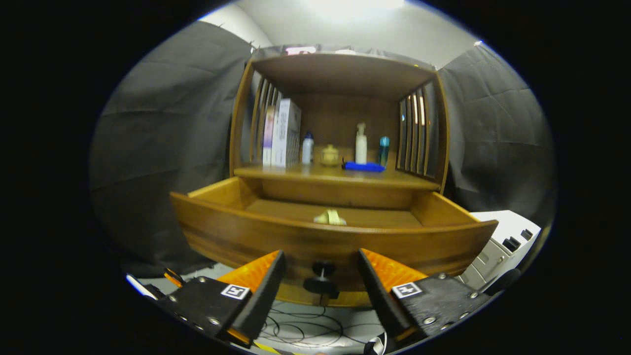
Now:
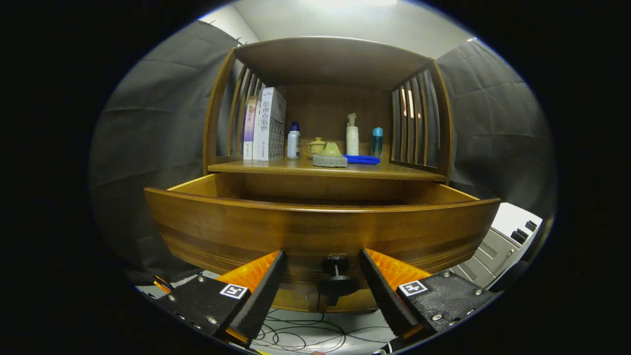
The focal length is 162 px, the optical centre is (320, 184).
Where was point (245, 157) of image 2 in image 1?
[264, 162]
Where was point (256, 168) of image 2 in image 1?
[274, 175]
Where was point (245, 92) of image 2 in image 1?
[264, 102]
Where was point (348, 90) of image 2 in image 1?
[359, 101]
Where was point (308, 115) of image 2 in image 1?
[321, 122]
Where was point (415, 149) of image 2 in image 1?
[418, 158]
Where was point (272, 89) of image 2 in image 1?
[288, 101]
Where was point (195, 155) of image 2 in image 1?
[214, 156]
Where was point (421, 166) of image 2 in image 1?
[421, 175]
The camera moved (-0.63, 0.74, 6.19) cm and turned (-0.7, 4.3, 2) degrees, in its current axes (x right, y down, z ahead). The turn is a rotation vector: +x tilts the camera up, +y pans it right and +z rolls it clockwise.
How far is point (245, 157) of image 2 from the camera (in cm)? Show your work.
Match in image 1: (264, 162)
Lens distortion: too large to triangulate
Depth ≈ 46.7 cm
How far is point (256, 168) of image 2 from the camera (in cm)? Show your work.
Match in image 1: (274, 175)
Lens distortion: small
Without the rotation = (274, 175) rotated by (0.7, -4.3, -2) degrees = (260, 175)
Disparity in y = 175 − 168 = 7 px, too small to triangulate
Depth ≈ 30.2 cm
